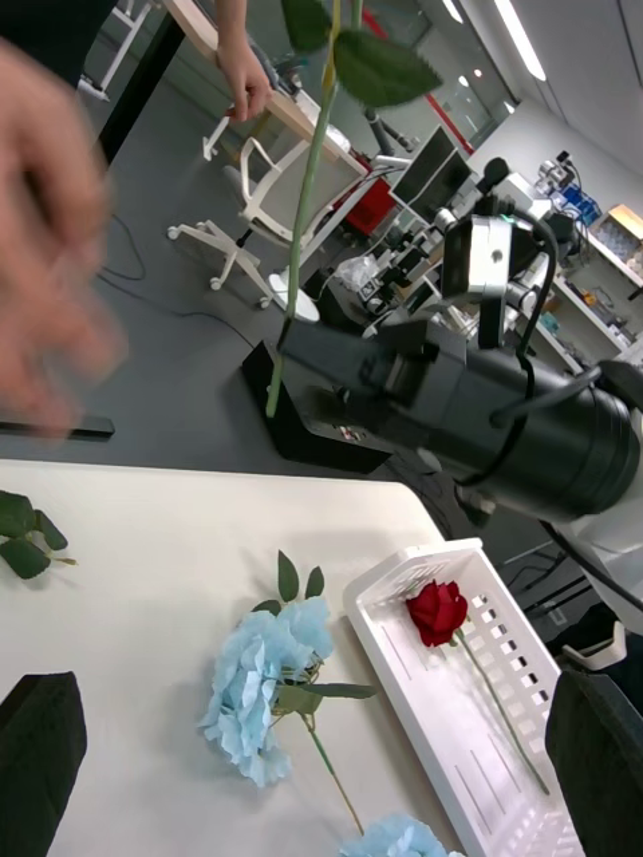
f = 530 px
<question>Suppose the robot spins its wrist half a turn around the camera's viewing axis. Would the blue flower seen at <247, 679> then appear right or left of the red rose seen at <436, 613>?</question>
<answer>Right.</answer>
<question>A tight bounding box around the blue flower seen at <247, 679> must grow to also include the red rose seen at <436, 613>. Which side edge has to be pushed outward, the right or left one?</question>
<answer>Right.</answer>
